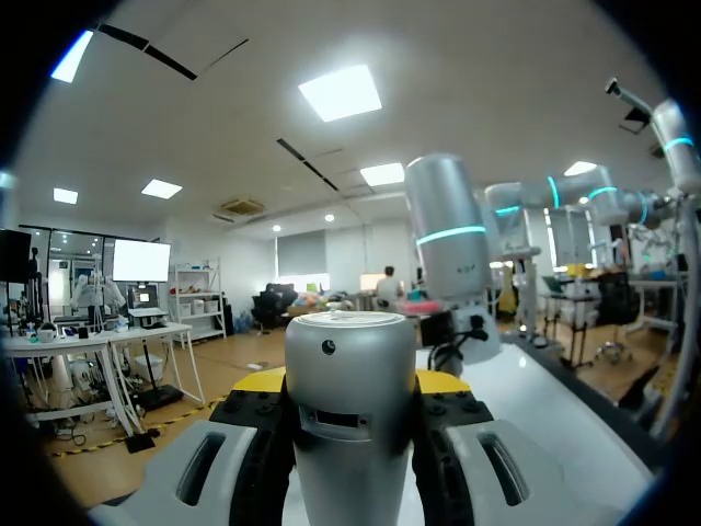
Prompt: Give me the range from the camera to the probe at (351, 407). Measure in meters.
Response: 0.07

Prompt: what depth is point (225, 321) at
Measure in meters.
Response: 4.49

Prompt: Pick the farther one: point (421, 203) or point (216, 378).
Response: point (216, 378)

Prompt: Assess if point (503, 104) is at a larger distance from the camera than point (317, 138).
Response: nope

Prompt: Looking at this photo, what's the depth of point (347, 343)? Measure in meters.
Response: 0.07

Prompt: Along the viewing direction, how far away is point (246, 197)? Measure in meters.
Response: 3.59

